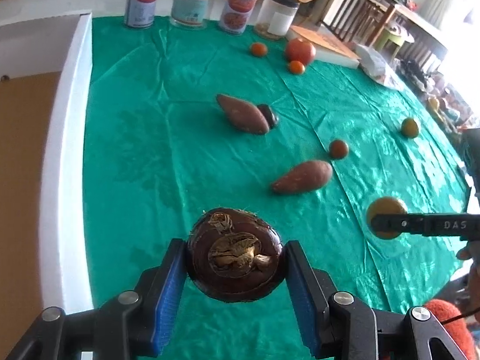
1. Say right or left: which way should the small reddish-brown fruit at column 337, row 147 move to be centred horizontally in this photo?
Left.
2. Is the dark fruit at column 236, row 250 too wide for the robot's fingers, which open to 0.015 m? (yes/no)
Yes.
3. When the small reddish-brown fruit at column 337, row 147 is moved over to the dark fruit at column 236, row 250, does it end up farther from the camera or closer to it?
Closer.
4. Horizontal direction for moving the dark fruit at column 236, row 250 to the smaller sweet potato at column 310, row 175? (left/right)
Right.
